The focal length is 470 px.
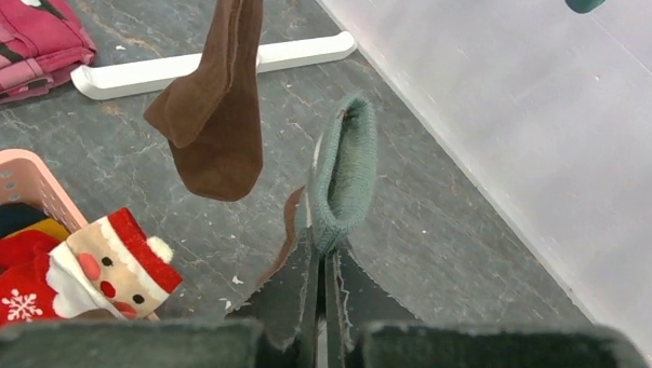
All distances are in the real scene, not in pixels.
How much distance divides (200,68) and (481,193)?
472 millimetres

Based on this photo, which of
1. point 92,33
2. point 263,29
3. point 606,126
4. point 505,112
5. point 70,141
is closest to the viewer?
point 70,141

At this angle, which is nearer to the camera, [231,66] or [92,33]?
[231,66]

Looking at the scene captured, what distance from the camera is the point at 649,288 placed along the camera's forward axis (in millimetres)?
537

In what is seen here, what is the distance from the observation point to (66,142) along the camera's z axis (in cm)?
46.1

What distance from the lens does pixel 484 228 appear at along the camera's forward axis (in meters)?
0.60

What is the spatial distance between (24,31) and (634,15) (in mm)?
613

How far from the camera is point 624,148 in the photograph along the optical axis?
50.7cm

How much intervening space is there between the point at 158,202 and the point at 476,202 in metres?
0.40

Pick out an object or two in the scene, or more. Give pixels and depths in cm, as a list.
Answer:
- red Santa sock (105,269): 32.6 cm

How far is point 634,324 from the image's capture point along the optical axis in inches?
22.16

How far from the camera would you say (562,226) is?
0.59m

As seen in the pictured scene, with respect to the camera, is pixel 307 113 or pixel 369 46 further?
pixel 369 46

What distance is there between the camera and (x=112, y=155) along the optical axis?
47.2 cm

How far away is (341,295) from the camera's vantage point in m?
0.09

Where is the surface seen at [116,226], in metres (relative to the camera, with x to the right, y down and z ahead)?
(-0.151, 0.030, 0.337)

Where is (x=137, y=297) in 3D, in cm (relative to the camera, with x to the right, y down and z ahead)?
(-13.0, 7.8, 32.3)

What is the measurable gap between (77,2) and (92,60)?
0.319 ft
